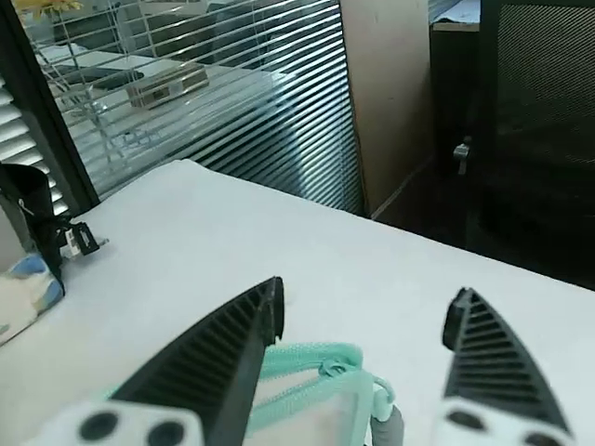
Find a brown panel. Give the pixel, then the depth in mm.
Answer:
(386, 93), 930 mm

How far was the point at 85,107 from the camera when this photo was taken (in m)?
0.665

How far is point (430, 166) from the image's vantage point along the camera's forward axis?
1.191 metres

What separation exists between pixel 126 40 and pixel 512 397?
76.1 cm

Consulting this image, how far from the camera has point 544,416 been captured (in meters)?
0.079

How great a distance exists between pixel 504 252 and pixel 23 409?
2.441 ft

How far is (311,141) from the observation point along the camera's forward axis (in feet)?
3.384

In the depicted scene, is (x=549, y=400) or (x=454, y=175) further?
(x=454, y=175)

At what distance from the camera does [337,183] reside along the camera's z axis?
112.7cm

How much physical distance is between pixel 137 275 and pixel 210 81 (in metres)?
0.442

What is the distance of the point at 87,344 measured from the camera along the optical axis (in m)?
0.451

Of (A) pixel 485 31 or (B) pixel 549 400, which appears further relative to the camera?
(A) pixel 485 31

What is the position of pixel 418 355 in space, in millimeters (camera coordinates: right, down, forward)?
(106, 127, 402)

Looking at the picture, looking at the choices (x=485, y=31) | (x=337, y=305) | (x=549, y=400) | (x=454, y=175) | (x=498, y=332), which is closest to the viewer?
(x=549, y=400)

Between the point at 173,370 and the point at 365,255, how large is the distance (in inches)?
17.28

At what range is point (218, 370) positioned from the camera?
9.1 centimetres

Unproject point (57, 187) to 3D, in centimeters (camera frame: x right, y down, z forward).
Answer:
(-38.6, -5.5, 64.9)

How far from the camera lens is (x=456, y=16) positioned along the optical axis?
1.010 metres
